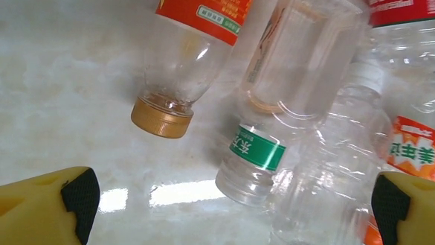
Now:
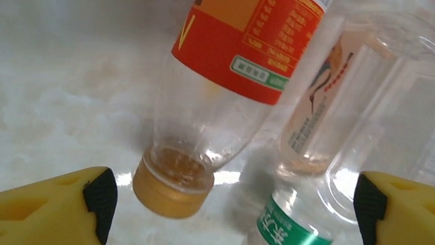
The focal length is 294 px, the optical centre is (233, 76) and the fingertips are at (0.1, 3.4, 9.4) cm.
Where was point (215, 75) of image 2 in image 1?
[186, 19]
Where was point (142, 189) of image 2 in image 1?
[139, 117]
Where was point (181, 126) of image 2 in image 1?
[165, 67]
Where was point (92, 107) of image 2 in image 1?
[94, 69]
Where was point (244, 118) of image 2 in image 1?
[210, 52]
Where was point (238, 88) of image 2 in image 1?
[203, 27]
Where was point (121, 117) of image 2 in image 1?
[117, 76]
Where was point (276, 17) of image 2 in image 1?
out of view
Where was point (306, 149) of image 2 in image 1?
[258, 78]
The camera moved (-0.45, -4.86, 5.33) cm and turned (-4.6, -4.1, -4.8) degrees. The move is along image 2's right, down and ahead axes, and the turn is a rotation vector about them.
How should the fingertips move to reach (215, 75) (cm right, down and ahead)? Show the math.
In image 1: (186, 19)
Lens distortion: small
With the camera's turn undone = (186, 19) rotated by (4.6, 4.1, 4.8) degrees = (213, -8)
Disparity in y = -8 - 75 = -83 px
Pixels from centre = -8 - 76 = -84 px
Depth = (focal length * move down - pixels from centre * move ahead) / disparity = (294 * (-4.86) - (-84) * 5.33) / (-83) = (-1428.84 - (-447.72)) / (-83) = -981.12 / (-83) = 11.8 cm
Right of the camera = (x - centre x) * depth / focal length = (215 - 233) * 11.8 / 294 = -0.7 cm
Down from the camera = (y - centre y) * depth / focal length = (75 - 76) * 11.8 / 294 = 0.0 cm
Offset = (right, down, depth) - fingertips = (-0.7, 0.0, 11.8) - (0.1, 3.4, 9.4) = (-0.8, -3.4, 2.4) cm
Between the fingers? no
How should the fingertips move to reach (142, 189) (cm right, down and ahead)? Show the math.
In image 1: (139, 117)
Lens distortion: small
With the camera's turn undone = (139, 117) rotated by (4.6, 4.1, 4.8) degrees = (160, 86)
Disparity in y = 86 - 189 = -103 px
Pixels from centre = 86 - 76 = 10 px
Depth = (focal length * move down - pixels from centre * move ahead) / disparity = (294 * (-4.86) - 10 * 5.33) / (-103) = (-1428.84 - 53.3) / (-103) = -1482.14 / (-103) = 14.4 cm
Right of the camera = (x - centre x) * depth / focal length = (142 - 233) * 14.4 / 294 = -4.5 cm
Down from the camera = (y - centre y) * depth / focal length = (189 - 76) * 14.4 / 294 = 5.5 cm
Offset = (right, down, depth) - fingertips = (-4.5, 5.5, 14.4) - (0.1, 3.4, 9.4) = (-4.6, 2.1, 5.0) cm
Between the fingers? no
